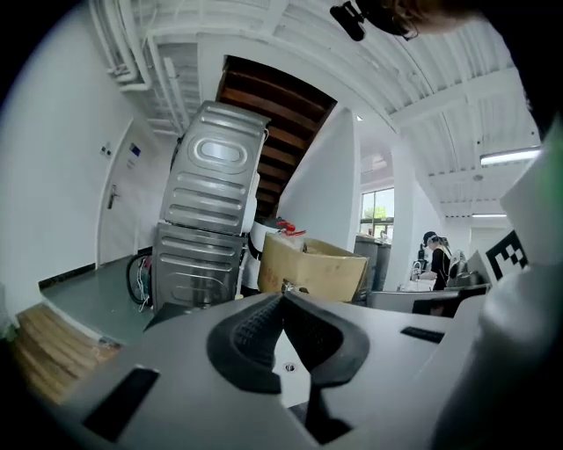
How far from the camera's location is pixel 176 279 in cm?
59.1

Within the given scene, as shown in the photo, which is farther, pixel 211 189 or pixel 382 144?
pixel 382 144

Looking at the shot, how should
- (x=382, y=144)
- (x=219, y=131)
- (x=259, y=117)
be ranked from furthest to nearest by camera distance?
(x=382, y=144), (x=259, y=117), (x=219, y=131)

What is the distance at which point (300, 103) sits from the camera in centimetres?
119.0

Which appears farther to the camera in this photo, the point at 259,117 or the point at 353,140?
the point at 353,140

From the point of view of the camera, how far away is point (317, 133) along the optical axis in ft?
4.732

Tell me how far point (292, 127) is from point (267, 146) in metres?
0.422

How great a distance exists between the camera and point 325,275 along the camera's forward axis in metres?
0.632

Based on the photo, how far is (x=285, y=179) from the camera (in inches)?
80.95

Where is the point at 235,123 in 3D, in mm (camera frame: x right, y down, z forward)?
(-299, -652, 697)

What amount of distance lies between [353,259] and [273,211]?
2136 millimetres

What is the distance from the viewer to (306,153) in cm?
178.0

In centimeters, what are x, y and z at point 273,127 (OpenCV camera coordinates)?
(-11.7, -126.1, 146.5)

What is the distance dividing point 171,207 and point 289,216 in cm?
170.2

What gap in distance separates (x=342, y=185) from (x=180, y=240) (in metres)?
1.318

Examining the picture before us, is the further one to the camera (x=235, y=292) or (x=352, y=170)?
(x=352, y=170)

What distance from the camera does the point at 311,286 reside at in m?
0.613

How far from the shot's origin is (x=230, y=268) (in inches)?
28.17

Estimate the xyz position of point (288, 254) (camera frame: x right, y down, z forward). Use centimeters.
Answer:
(3.3, 14.7, 65.9)

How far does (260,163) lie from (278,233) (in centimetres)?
143.0

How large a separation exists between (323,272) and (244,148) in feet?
2.761

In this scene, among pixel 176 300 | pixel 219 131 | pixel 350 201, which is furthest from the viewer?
pixel 350 201

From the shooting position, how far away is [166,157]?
2512 millimetres
